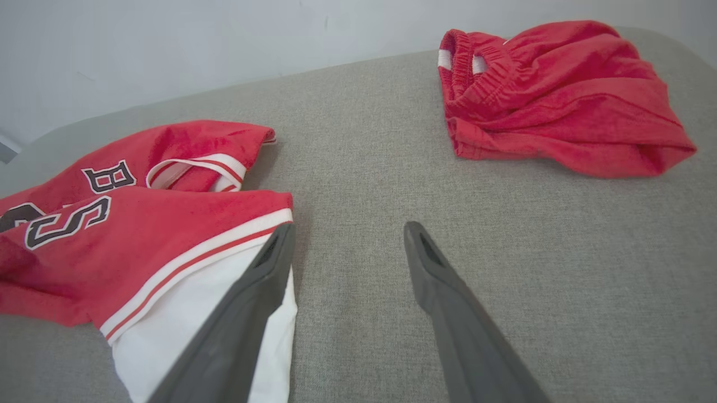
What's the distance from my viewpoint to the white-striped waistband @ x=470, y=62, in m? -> 0.234
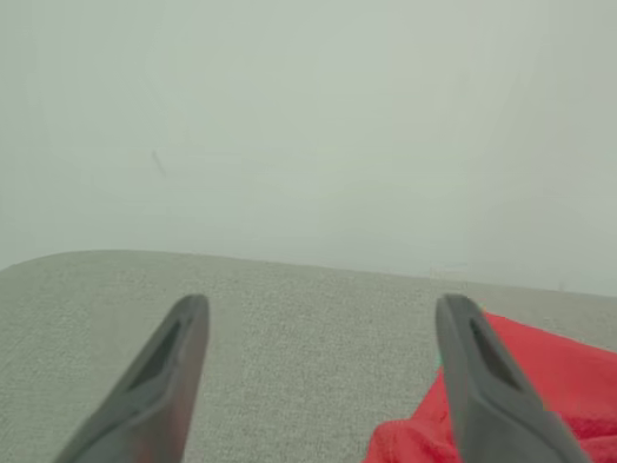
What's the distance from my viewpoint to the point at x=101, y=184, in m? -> 0.635
